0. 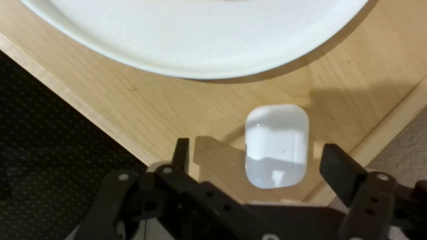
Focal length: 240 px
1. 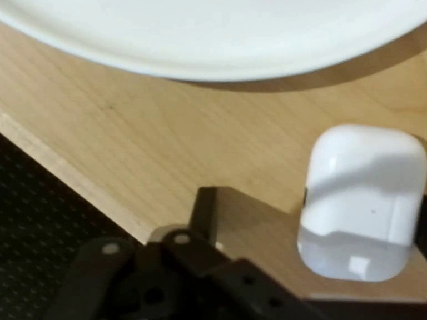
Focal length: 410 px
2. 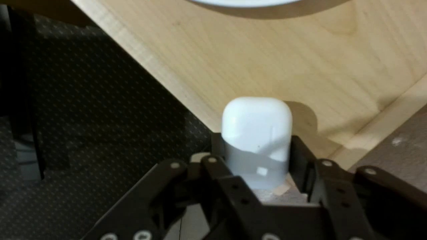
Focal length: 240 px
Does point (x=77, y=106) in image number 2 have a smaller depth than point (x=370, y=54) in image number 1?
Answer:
No.
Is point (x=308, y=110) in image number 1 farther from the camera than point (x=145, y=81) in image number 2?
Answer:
No.
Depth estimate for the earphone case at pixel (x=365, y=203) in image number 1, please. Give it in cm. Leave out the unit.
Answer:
14.5
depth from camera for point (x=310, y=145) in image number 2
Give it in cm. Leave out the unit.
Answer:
19.9
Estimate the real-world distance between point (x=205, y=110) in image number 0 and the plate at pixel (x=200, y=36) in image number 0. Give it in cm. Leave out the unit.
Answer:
5.0
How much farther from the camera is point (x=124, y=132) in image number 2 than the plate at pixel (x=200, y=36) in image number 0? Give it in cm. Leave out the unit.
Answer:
82.4
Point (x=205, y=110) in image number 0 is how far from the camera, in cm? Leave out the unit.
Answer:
17.4
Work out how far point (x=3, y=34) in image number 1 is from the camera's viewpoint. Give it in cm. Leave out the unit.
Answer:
15.1
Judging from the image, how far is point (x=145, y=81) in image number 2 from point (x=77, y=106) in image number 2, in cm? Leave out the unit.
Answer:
27.8
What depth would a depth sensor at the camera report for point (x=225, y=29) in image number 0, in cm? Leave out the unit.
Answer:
15.5
